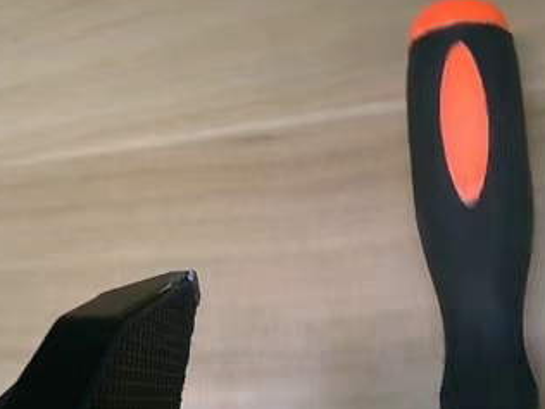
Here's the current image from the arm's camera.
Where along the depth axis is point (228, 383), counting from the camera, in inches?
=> About 6.7 in from the camera.
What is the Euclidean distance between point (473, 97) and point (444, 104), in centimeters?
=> 0.7 cm or so.
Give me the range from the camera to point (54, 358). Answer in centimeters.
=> I'd say 7.5 cm.
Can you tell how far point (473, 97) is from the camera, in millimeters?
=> I'd say 145 mm.
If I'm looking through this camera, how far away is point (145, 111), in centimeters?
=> Somewhere near 20.8 cm.
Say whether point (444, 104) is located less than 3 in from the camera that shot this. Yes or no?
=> no
